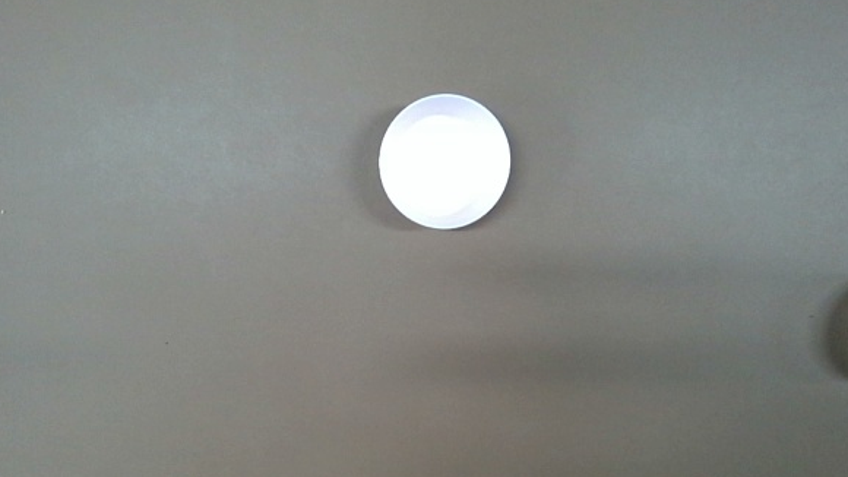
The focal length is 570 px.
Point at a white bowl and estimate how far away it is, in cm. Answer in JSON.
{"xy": [443, 163], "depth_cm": 55.8}
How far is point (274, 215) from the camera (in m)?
0.570
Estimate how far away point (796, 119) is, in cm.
55.0
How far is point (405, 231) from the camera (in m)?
0.573
